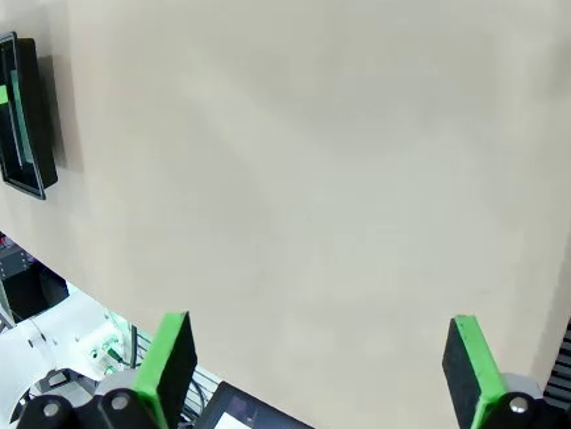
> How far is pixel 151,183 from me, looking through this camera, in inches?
16.5 inches
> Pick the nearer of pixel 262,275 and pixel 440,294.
pixel 440,294
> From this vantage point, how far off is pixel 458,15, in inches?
8.4 inches
